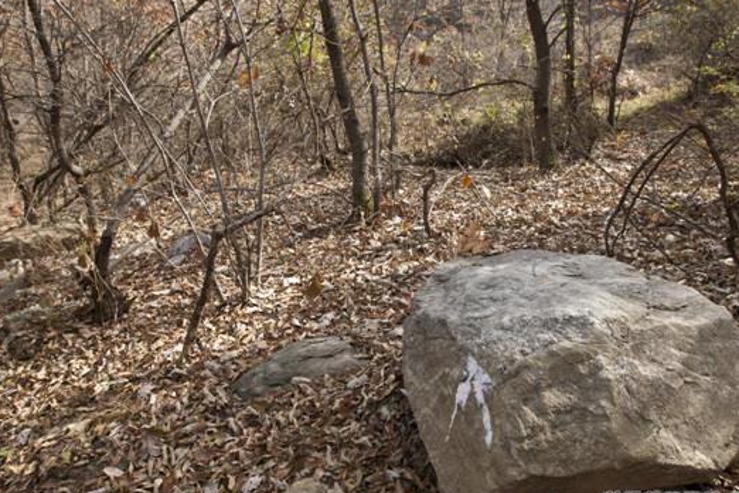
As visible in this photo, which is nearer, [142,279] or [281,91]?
[142,279]

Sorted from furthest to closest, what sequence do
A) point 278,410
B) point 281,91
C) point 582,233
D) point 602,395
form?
1. point 281,91
2. point 582,233
3. point 278,410
4. point 602,395

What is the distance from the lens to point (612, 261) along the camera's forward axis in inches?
110

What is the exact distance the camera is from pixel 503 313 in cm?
217

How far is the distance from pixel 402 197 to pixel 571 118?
268 cm

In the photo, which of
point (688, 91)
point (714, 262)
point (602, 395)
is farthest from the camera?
point (688, 91)

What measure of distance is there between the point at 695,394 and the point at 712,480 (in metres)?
0.40

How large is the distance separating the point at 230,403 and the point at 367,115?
7697mm

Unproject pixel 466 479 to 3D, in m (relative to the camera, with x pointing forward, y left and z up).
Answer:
(1.88, -0.34, -0.82)

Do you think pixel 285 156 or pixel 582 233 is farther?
pixel 285 156

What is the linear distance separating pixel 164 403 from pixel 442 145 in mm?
7222

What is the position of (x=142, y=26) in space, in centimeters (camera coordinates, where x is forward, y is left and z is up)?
(611, 245, 237)

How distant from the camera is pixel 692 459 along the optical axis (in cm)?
177

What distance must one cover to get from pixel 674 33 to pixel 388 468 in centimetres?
1256

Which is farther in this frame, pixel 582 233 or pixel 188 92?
pixel 188 92

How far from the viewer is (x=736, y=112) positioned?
796 centimetres

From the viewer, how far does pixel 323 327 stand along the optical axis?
3748 millimetres

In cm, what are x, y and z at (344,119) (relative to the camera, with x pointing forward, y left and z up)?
(559, 24, 127)

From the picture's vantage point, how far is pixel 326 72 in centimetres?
882

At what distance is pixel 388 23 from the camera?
840 cm

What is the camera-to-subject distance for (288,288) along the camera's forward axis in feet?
14.6

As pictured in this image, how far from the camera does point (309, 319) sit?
391cm

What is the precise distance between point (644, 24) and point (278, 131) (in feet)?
49.4
